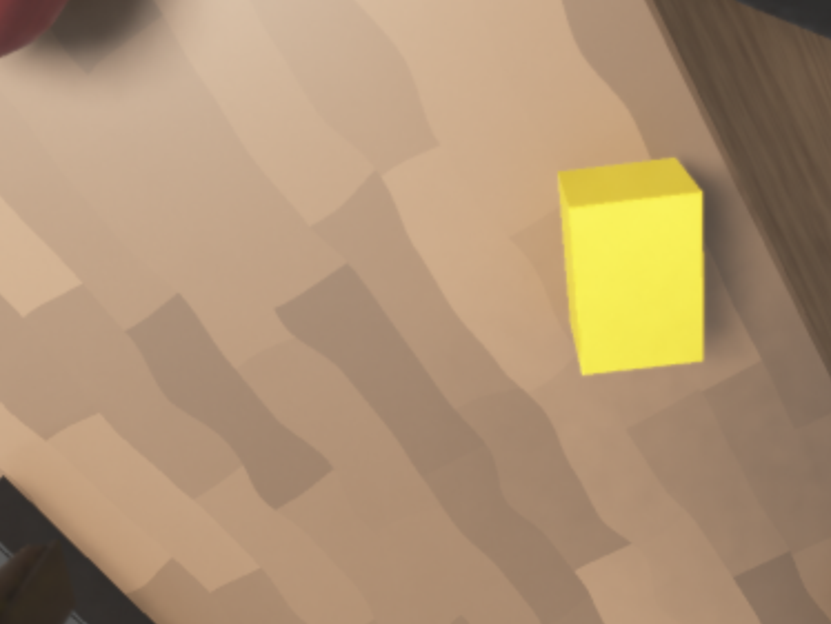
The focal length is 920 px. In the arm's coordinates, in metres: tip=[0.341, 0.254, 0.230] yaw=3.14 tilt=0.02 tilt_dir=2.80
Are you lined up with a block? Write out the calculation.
Block: at (634, 265)
Going straight down, the gripper lands at: (478, 191)
Error right in the image ≈ 0.036 m
Error up in the image ≈ -0.009 m
Image right, in the arm's axes = (cos(yaw), sin(yaw)) = (cos(3.14), sin(3.14)) = (-1.000, 0.002)
Image up, in the arm's axes = (-sin(yaw), cos(yaw)) = (-0.002, -1.000)
Move = error right · image right + error up · image up = 0.036 · (-1.000, 0.002) + (-0.009) · (-0.002, -1.000) = (-0.036, 0.009) m
Goal = tip + move = (0.341, 0.254) + (-0.036, 0.009) = (0.305, 0.263) m
Distance to move = √((-0.036)² + 0.009²) = 0.037 m
Lined up (within 0.02 m)? 0.037 ≥ 0.02, so no
